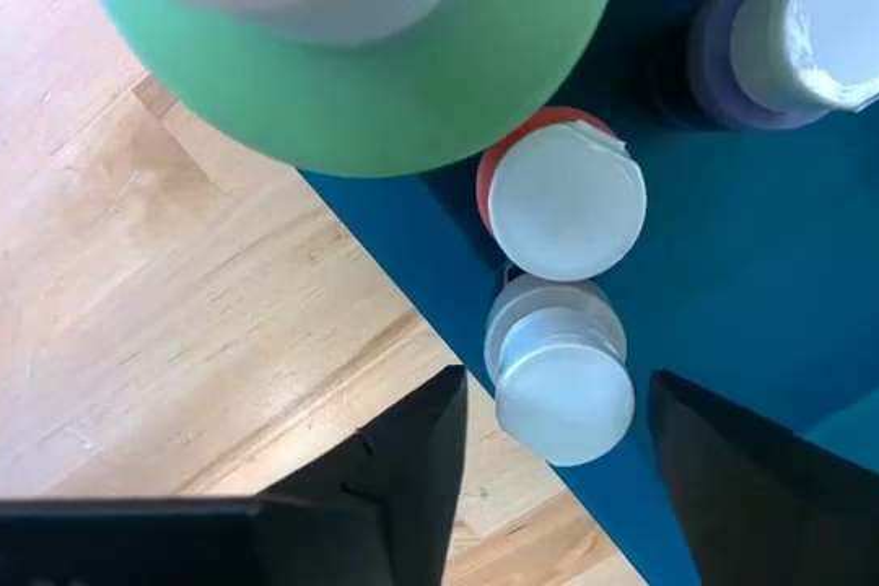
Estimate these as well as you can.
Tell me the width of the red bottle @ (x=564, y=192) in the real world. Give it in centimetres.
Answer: 2.7 centimetres, roughly.
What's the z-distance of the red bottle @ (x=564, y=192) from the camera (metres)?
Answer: Looks like 0.089 metres.
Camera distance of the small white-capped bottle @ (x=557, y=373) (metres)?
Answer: About 0.100 metres from the camera.
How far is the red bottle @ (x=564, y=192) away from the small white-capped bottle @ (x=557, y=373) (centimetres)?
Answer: 3.4 centimetres
